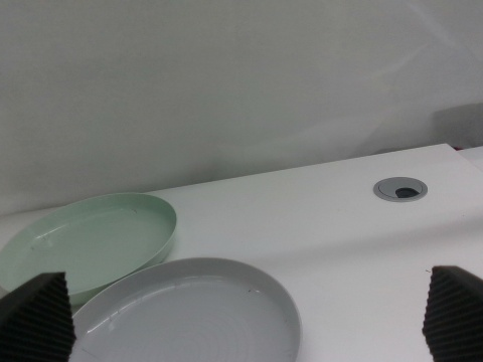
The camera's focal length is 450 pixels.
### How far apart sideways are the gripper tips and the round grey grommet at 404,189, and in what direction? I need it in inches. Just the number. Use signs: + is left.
-7.3

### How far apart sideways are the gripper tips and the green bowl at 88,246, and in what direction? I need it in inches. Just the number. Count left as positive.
6.7

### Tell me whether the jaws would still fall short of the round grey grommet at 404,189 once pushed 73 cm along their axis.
No

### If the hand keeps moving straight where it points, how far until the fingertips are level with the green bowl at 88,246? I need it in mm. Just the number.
349

